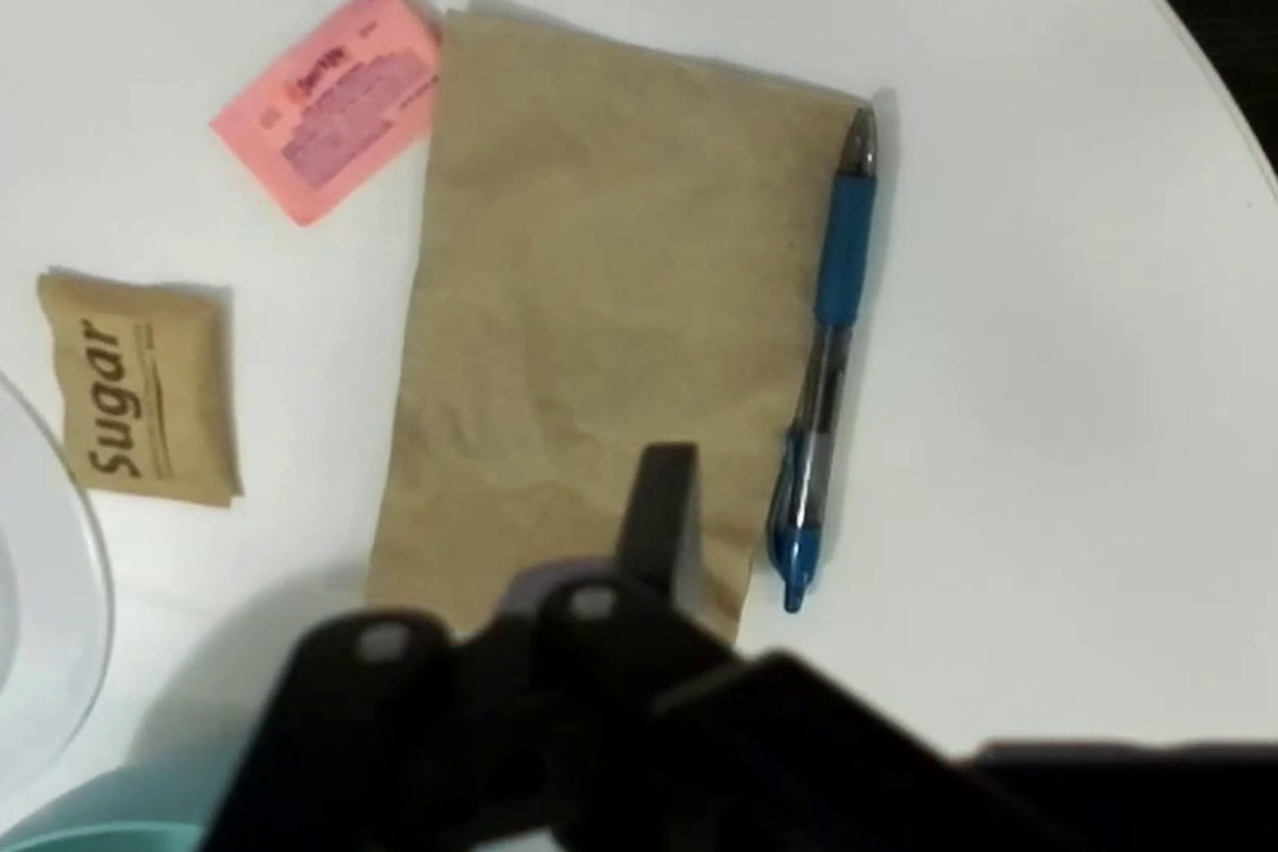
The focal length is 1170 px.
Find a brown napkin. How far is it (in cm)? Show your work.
Position in the image: (606, 258)
Opposite edges: (410, 303), (800, 385)
Span in the image = √((800 − 410)² + (385 − 303)²) = 399 px
True span ≈ 10.1 cm
Depth = focal length × true span / span in the image = 1170 × 10.1 / 399 = 29.6 cm
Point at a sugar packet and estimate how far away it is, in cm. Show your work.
Position in the image: (147, 392)
Opposite edges: (132, 284), (145, 497)
Span in the image = √((145 − 132)² + (497 − 284)²) = 213 px
True span ≈ 6.0 cm
Depth = focal length × true span / span in the image = 1170 × 6.0 / 213 = 33.0 cm
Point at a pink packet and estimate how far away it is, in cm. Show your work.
Position in the image: (338, 105)
Opposite edges: (255, 178), (437, 22)
Span in the image = √((437 − 255)² + (178 − 22)²) = 240 px
True span ≈ 6.1 cm
Depth = focal length × true span / span in the image = 1170 × 6.1 / 240 = 29.7 cm
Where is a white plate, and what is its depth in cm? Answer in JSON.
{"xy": [66, 605], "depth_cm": 33.4}
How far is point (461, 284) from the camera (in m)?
0.295
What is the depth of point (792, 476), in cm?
30.4
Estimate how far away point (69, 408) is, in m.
0.312
